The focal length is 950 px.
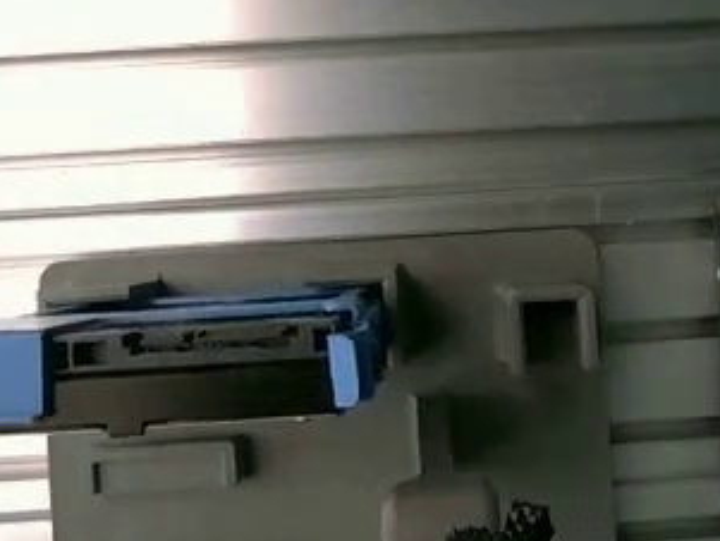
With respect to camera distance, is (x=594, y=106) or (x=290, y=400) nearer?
(x=290, y=400)

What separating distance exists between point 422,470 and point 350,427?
32 mm

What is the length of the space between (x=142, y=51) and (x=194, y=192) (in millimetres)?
60

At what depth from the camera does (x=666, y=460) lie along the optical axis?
372 mm

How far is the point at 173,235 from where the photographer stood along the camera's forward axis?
0.380 metres

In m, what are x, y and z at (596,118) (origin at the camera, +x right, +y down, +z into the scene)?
(0.094, -0.060, 0.367)

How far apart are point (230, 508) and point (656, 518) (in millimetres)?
166

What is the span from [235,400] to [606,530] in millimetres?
203

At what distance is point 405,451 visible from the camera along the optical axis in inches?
14.54

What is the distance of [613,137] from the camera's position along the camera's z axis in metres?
0.367

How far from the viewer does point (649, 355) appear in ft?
1.215

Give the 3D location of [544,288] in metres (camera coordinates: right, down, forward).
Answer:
(0.065, 0.006, 0.333)

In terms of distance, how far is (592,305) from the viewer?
0.328 m

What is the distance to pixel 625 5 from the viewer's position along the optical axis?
0.364m

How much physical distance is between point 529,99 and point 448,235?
63mm

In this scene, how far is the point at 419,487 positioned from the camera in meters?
0.240

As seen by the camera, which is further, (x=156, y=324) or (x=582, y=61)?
(x=582, y=61)

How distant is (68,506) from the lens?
1.237 ft

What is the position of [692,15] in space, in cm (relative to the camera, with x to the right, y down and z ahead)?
(13.3, -10.2, 36.2)

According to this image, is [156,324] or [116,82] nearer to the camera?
[156,324]

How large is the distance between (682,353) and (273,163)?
0.178 meters
